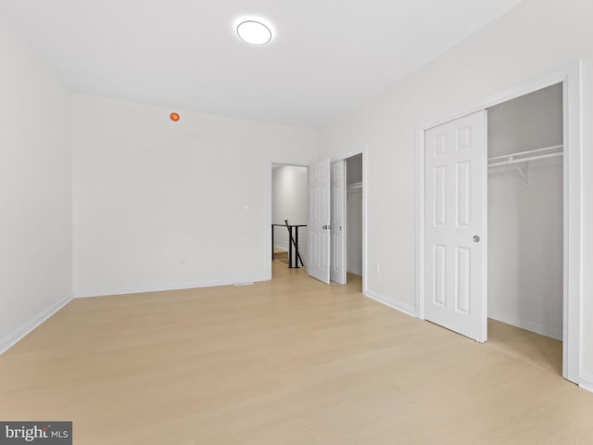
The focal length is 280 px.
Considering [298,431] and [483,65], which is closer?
[298,431]

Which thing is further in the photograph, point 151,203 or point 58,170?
point 151,203

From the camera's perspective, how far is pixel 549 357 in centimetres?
207

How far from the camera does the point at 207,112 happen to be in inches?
167

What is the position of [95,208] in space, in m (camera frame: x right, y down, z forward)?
(-2.70, -0.19, 3.76)

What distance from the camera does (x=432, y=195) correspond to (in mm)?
2791

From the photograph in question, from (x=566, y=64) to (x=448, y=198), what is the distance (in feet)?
3.88

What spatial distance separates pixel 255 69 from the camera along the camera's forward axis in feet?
9.82

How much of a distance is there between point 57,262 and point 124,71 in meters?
2.29

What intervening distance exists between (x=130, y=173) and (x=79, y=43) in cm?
171

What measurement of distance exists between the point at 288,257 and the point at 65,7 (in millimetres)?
5597

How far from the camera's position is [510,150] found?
2.72 meters

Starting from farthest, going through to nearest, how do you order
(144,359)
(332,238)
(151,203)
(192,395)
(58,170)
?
1. (332,238)
2. (151,203)
3. (58,170)
4. (144,359)
5. (192,395)

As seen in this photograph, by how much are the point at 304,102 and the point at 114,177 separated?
111 inches

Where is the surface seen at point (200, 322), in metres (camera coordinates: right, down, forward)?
(-0.98, 1.02, 2.86)

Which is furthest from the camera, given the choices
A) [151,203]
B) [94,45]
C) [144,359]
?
[151,203]

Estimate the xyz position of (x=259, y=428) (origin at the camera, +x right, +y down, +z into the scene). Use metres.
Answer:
(-0.18, 1.03, 1.39)

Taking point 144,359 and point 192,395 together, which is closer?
point 192,395

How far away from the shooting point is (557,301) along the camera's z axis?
240 cm

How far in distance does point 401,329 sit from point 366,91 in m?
2.78

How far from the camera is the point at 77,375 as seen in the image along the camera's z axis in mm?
1853

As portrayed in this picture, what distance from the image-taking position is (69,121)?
11.7 ft

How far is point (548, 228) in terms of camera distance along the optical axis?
247cm
